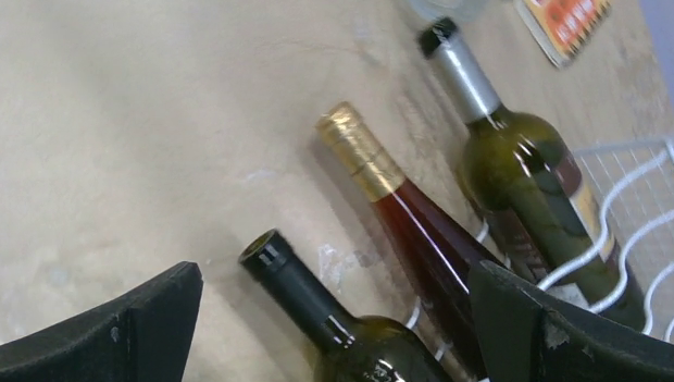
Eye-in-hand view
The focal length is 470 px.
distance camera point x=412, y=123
368 mm
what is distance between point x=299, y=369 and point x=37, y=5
265 mm
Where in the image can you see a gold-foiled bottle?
x=414, y=225
